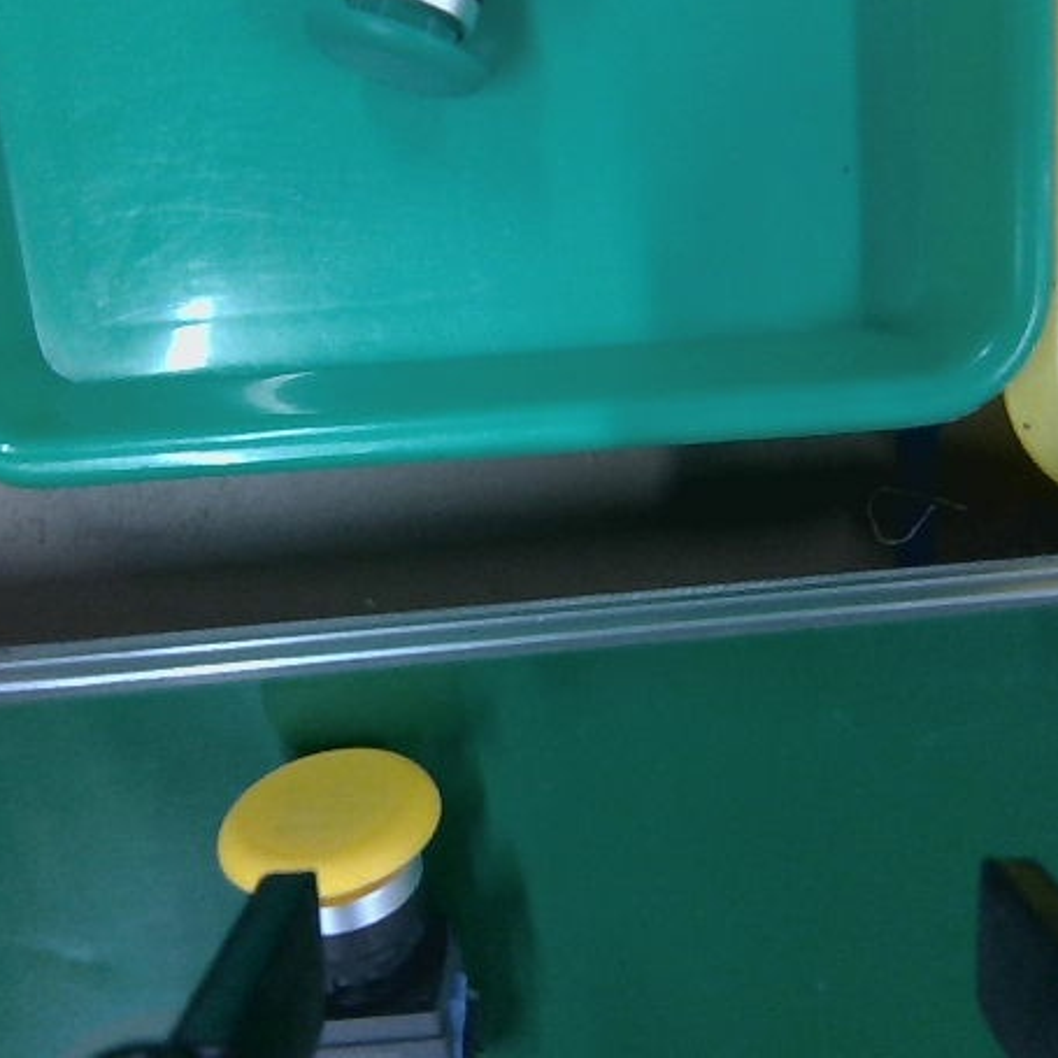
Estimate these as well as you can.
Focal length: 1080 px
The range from the camera to the yellow button @ <342, 815> is 19 cm.
The yellow button @ <342, 815> is roughly 4 cm across.
